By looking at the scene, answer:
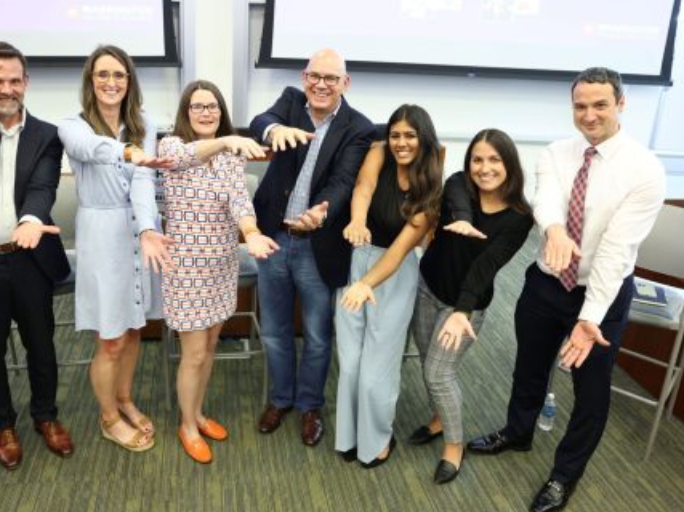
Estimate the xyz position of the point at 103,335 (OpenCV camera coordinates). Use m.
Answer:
(-0.92, 0.31, 2.25)

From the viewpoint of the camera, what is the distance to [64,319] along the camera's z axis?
370 centimetres

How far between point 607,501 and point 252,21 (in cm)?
409

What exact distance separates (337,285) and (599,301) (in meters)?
0.93

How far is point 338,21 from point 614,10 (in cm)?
241

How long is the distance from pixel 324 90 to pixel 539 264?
41.6 inches

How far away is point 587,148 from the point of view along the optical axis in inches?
85.7

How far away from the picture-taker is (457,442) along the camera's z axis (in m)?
2.56

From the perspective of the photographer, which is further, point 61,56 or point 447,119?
point 447,119

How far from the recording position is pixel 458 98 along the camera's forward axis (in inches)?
215

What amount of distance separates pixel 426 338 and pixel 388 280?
0.33 metres

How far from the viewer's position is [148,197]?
6.92 ft

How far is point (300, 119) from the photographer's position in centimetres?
237

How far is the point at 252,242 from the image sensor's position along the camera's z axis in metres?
2.01

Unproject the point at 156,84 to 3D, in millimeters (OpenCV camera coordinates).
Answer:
(-1493, -1383, 4731)

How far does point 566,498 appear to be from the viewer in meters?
2.45

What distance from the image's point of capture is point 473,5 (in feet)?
16.8

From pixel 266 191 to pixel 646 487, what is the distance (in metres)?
2.01

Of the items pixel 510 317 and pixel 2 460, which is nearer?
pixel 2 460

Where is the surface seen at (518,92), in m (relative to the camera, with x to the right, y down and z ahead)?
(1.58, -1.48, 5.59)

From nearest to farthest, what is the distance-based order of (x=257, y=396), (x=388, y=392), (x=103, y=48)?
(x=103, y=48), (x=388, y=392), (x=257, y=396)

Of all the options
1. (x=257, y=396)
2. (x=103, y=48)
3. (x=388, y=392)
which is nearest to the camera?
(x=103, y=48)

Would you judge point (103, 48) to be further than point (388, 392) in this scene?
No
